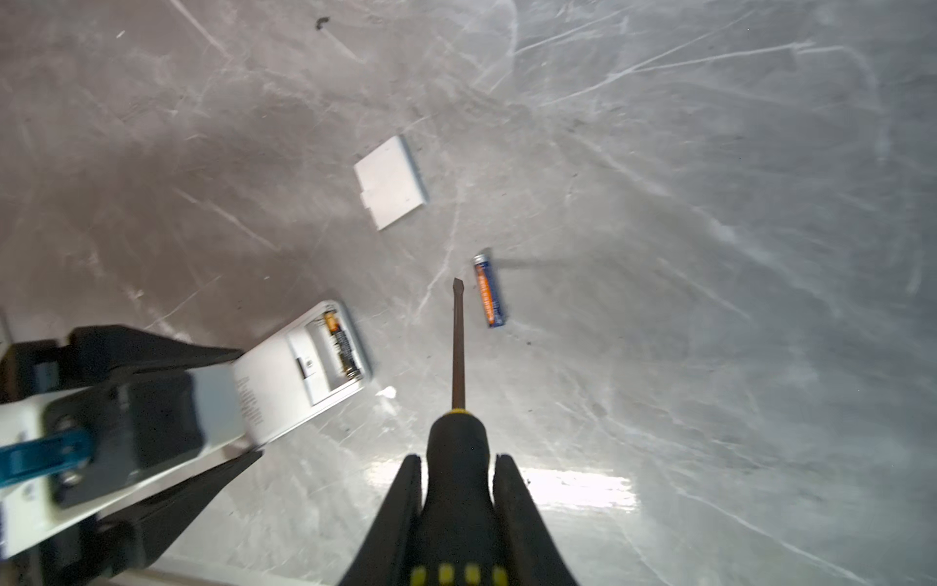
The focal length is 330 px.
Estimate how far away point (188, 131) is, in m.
0.286
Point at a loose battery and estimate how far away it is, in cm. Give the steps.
Position in the image: (489, 289)
Endpoints: (479, 254), (498, 326)
Apparent size = sqrt((498 - 479)^2 + (326 - 254)^2) = 74 px
Actual size ≈ 4.3 cm
Depth = focal length * actual size / apparent size = 330 * 4.3 / 74 = 19.2 cm
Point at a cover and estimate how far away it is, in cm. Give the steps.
Position in the image: (391, 181)
Endpoints: (372, 151), (407, 213)
Apparent size = sqrt((407 - 372)^2 + (213 - 151)^2) = 71 px
Actual size ≈ 5.0 cm
Depth = focal length * actual size / apparent size = 330 * 5.0 / 71 = 23.2 cm
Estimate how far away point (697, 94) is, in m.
0.185
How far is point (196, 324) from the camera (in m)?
0.268
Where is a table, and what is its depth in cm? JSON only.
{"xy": [711, 255], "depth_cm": 17.7}
